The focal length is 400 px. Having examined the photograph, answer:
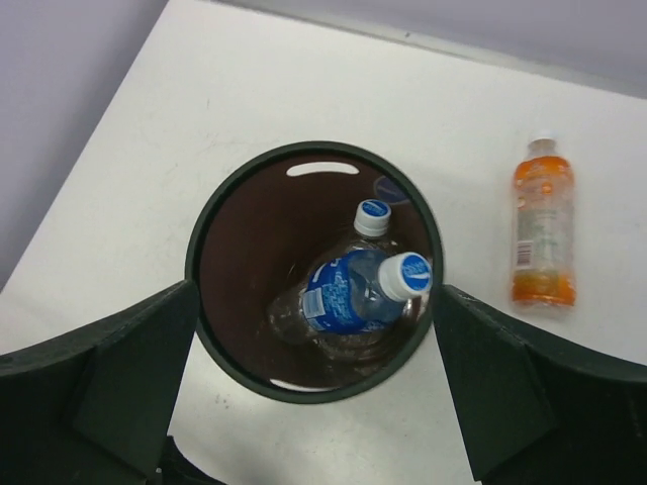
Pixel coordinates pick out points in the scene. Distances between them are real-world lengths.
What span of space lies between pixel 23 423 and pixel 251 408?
0.49 meters

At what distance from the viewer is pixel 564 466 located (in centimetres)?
7.2

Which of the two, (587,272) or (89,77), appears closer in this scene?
(587,272)

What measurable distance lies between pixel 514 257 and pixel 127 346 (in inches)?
17.95

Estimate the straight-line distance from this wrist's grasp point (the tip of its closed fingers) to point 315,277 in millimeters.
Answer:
182

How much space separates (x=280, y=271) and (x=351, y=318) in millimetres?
137

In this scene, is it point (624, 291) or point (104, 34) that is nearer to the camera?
point (624, 291)

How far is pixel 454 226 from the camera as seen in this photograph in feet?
1.70

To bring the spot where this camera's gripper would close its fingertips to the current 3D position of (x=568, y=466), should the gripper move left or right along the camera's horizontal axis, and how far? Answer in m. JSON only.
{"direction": "right", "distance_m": 0.048}

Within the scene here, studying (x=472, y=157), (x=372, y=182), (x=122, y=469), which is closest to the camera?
(x=122, y=469)

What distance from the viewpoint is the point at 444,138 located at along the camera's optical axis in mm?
551

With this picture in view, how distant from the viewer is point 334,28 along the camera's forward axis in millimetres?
643

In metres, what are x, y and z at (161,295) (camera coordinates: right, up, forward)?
(-0.051, -0.017, 0.125)

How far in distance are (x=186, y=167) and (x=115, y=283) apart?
212 mm

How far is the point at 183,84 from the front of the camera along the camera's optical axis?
683 millimetres

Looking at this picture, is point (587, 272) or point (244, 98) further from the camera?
point (244, 98)

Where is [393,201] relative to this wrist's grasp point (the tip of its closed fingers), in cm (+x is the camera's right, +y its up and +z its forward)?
(6.2, 5.1, 17.4)

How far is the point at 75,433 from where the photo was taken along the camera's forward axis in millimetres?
75

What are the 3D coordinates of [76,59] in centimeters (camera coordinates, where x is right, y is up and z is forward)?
(-41.3, 30.7, 66.2)

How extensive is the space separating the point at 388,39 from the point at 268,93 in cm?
20.6

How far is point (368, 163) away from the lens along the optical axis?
305mm

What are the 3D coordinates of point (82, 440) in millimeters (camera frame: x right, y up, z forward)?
(-47, -39, 77)

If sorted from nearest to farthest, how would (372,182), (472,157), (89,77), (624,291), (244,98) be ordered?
(372,182), (624,291), (472,157), (244,98), (89,77)

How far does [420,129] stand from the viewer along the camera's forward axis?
0.56 m

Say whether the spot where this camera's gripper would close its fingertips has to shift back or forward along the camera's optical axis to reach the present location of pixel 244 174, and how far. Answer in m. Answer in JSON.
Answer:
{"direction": "forward", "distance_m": 0.171}

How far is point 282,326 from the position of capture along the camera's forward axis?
0.40m

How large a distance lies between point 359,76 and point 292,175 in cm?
34.1
